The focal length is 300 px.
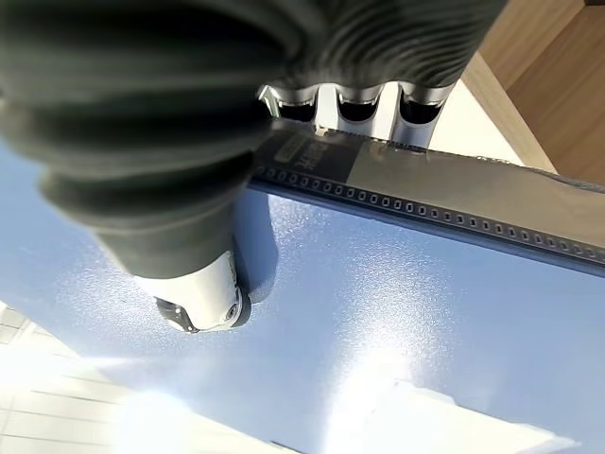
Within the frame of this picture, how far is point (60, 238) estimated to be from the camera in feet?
0.42

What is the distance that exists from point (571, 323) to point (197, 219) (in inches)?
5.03

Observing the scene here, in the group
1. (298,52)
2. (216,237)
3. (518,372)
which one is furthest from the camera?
(518,372)

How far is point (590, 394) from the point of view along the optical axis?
11.9cm

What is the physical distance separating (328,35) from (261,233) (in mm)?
57

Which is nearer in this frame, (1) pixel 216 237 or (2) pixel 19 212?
(1) pixel 216 237

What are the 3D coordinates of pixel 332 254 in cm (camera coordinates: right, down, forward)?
(1.4, 0.5, 9.6)

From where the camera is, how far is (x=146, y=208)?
0.07m

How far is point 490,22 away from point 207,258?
0.312 feet

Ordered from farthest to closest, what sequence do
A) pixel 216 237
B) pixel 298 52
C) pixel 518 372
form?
1. pixel 518 372
2. pixel 216 237
3. pixel 298 52

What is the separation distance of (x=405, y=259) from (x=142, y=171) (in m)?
0.08

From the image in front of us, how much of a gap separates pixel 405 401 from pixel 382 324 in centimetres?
6.4

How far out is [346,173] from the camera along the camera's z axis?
0.281 feet

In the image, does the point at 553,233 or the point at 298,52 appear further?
the point at 553,233

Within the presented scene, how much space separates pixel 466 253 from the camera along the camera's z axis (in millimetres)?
92

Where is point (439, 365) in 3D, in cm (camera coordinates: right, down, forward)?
(6.5, 5.5, 12.8)

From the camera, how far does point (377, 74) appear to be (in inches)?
3.11

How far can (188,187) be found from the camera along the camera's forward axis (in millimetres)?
68

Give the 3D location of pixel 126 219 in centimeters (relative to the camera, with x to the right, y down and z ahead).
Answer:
(-3.8, -0.4, 6.9)

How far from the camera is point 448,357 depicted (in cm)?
12.4

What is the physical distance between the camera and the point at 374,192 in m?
0.09

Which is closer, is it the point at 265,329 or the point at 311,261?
the point at 311,261

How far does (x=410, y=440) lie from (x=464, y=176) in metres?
0.15
